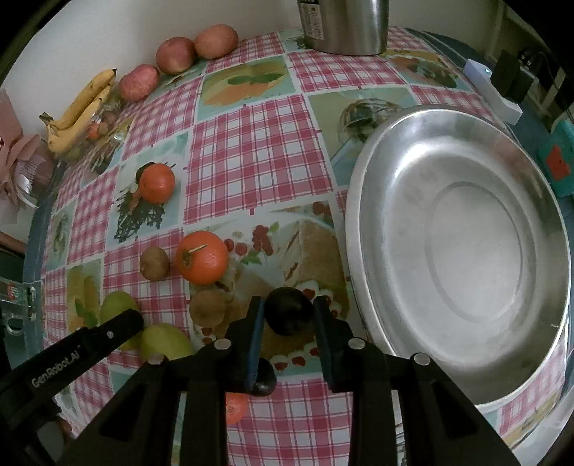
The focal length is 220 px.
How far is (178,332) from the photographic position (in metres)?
0.130

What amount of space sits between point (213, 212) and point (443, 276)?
17.8cm

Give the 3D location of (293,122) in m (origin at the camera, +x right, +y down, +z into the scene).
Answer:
(0.007, -0.112, 0.177)

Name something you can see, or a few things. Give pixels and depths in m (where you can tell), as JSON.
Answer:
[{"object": "dark plum", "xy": [290, 310], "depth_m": 0.116}, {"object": "white power strip", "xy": [493, 89]}, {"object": "steel kettle", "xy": [344, 25]}, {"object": "green pear", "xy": [165, 340], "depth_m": 0.117}, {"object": "kiwi", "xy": [154, 262], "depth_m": 0.144}, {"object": "teal box", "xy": [555, 165]}]

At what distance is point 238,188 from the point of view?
168 millimetres

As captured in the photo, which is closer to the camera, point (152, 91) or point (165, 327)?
point (165, 327)

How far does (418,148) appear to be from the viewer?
139mm

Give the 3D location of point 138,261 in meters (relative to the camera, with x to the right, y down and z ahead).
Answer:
(-0.137, 0.014, 0.171)

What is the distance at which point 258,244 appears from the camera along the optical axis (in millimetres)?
153

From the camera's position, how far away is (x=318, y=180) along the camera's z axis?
15.8cm

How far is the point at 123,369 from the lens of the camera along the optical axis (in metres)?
0.145

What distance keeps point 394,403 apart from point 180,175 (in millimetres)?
259

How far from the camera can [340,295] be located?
134mm

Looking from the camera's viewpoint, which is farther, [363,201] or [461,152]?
[461,152]

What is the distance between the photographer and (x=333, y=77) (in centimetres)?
18.7

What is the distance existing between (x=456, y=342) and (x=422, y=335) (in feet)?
0.104

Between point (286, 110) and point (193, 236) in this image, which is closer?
point (193, 236)

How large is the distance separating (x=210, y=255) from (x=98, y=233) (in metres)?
0.197
